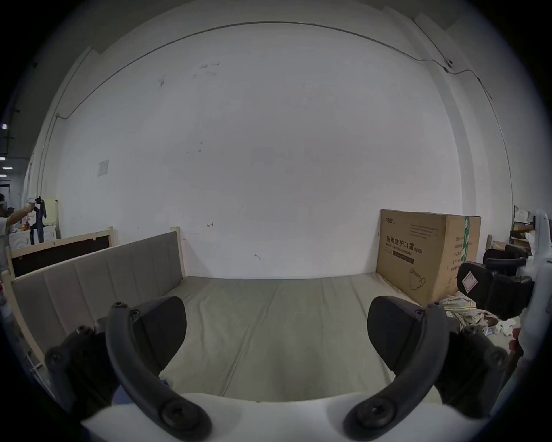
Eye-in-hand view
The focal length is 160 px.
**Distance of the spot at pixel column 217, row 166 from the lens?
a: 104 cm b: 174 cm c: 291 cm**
a: 104 cm

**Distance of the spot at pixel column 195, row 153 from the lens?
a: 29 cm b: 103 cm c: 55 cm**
b: 103 cm

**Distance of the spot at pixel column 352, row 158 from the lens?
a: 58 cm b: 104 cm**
b: 104 cm

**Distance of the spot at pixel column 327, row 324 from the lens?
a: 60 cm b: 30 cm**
a: 60 cm

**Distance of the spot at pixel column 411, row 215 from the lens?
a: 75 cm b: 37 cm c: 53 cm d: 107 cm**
a: 75 cm

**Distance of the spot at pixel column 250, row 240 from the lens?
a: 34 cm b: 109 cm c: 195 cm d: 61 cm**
b: 109 cm

